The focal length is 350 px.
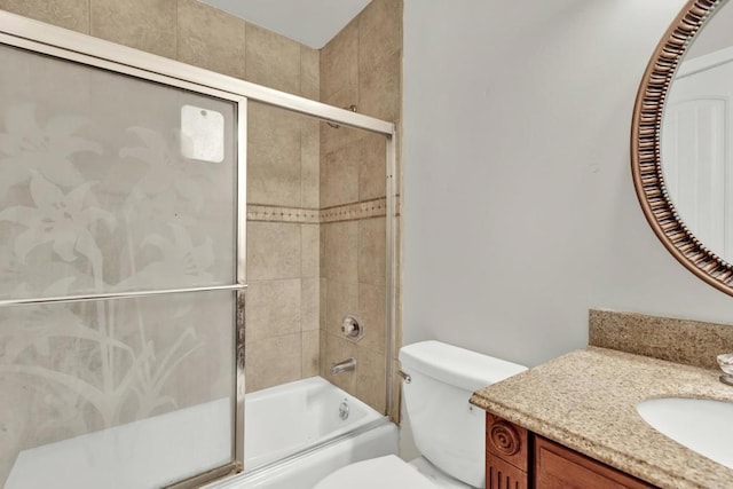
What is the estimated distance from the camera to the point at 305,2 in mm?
1781

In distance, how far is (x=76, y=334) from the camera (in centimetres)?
105

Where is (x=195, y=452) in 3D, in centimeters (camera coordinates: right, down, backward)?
(-60, 73, -122)

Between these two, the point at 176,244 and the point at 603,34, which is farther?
the point at 176,244

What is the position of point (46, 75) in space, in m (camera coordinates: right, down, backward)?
(-0.87, -0.46, -0.95)

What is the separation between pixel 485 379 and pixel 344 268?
118 centimetres

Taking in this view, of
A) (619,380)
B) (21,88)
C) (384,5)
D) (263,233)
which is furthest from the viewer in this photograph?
(263,233)

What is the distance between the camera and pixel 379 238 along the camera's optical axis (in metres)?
1.79

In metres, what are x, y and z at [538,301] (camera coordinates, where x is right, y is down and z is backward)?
(0.55, 0.18, -1.11)

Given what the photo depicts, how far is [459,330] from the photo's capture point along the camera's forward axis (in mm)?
1358

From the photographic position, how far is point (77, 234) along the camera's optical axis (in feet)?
3.34

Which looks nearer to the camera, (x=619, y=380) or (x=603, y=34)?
(x=619, y=380)

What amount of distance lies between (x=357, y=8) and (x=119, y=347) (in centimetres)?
188

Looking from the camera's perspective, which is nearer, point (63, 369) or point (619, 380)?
point (619, 380)

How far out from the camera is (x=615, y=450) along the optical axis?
0.47m

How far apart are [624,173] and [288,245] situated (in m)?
1.69

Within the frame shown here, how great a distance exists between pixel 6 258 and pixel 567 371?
143 cm

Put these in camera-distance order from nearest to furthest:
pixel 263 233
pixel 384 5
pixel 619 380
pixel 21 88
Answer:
pixel 619 380 < pixel 21 88 < pixel 384 5 < pixel 263 233

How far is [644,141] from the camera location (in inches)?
34.4

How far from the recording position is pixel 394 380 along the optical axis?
1724 mm

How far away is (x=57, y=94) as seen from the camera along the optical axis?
0.96 m

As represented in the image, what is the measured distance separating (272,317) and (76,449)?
3.54 ft

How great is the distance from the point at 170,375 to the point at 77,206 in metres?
0.60
